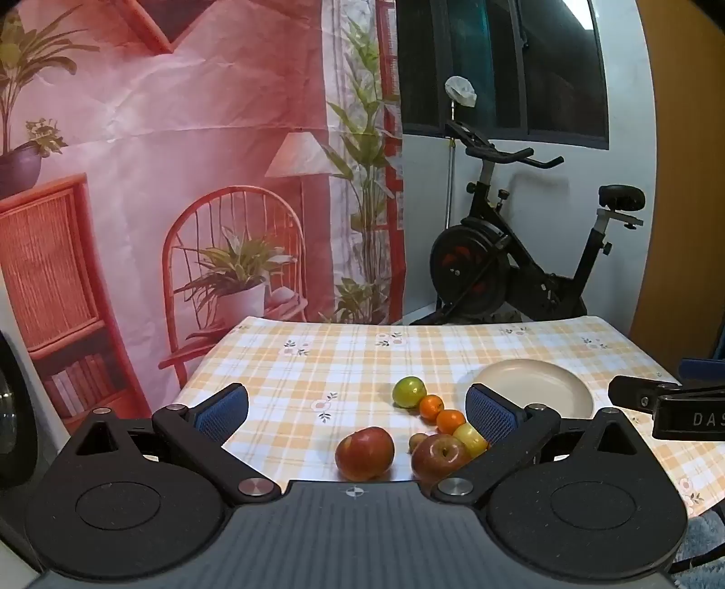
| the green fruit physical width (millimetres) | 49 |
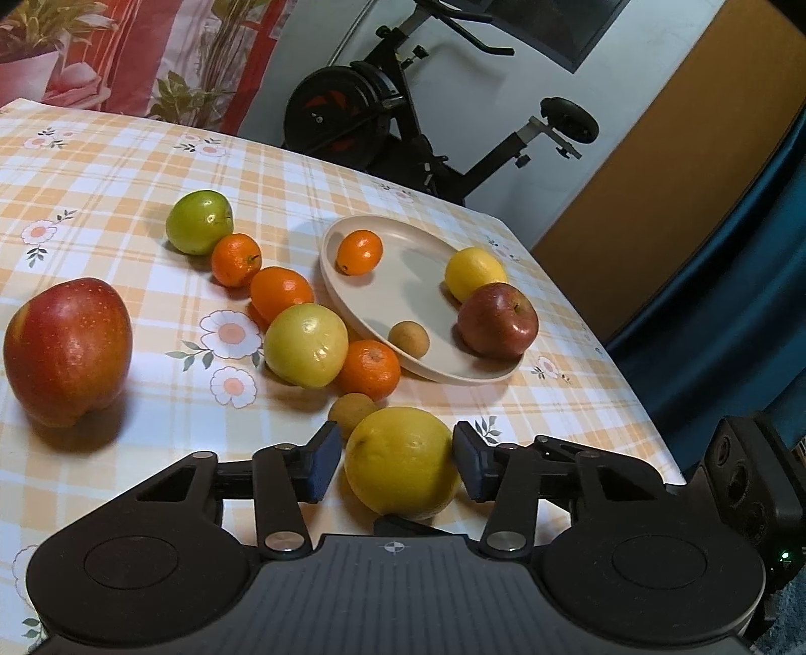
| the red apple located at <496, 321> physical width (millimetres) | 62 |
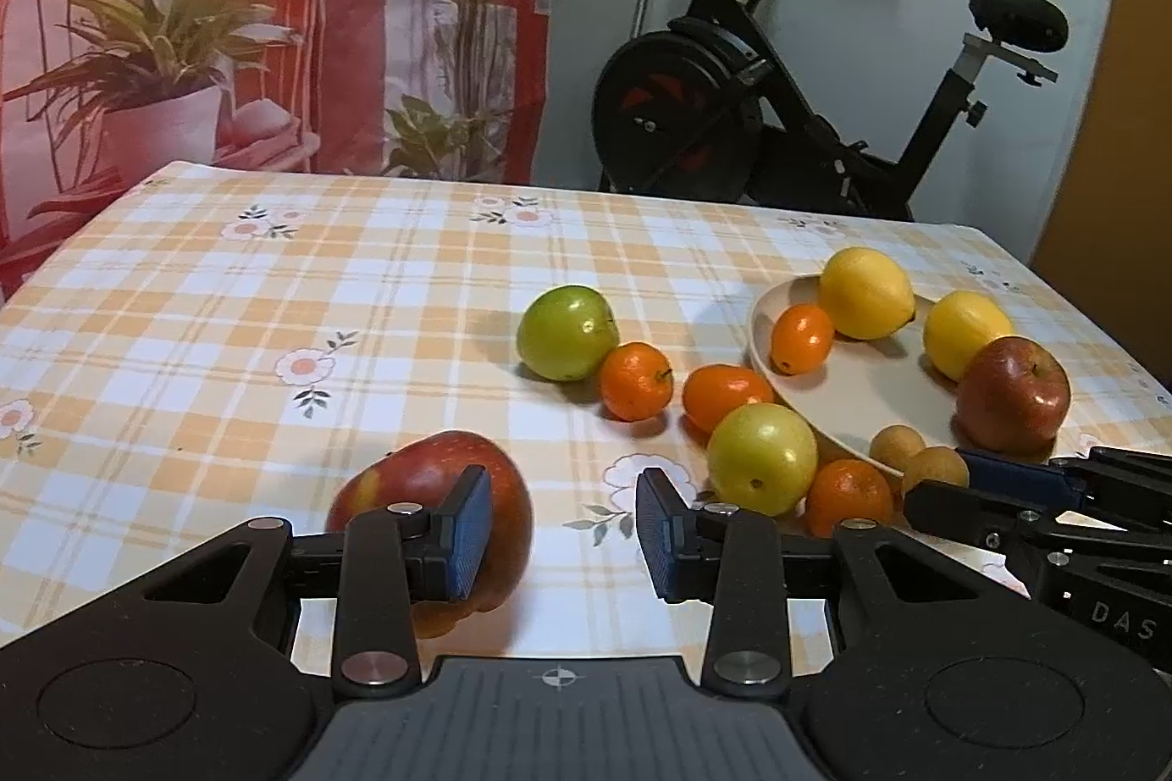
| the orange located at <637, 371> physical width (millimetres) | 33 |
